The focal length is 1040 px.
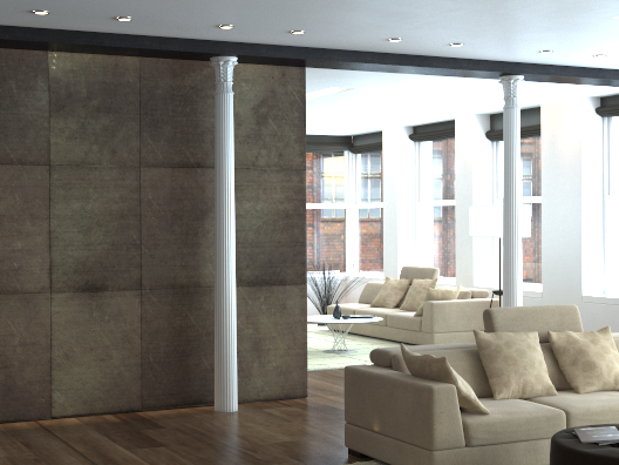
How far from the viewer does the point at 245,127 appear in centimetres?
887

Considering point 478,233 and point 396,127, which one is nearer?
point 478,233

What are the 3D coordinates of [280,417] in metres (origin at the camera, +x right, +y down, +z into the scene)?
(-0.23, 1.46, 8.24)

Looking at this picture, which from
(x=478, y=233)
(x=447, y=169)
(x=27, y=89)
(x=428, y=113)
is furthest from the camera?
(x=447, y=169)

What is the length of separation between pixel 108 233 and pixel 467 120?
7.28 meters

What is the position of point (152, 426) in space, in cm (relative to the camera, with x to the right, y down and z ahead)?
(-119, 147, 782)

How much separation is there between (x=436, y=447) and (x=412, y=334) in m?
6.87

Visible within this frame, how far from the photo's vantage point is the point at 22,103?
7953 mm

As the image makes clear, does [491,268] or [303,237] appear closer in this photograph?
[303,237]

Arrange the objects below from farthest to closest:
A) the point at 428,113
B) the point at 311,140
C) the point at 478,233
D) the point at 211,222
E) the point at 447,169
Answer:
1. the point at 311,140
2. the point at 447,169
3. the point at 428,113
4. the point at 478,233
5. the point at 211,222

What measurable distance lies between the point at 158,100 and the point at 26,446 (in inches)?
119

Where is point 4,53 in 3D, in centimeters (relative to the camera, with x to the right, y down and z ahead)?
(-236, -138, 788)

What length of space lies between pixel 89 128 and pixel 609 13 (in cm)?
399

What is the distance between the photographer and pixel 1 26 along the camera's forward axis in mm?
7454

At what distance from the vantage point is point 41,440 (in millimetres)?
7271

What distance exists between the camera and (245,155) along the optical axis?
29.1ft

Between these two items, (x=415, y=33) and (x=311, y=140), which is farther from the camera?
(x=311, y=140)

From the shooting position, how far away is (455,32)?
8.12 m

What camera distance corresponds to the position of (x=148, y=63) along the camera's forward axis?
8.45m

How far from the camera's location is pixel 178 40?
8117 mm

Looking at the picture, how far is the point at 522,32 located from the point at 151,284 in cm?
355

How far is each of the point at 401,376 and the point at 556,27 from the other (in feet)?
10.4

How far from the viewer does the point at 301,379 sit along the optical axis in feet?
30.0
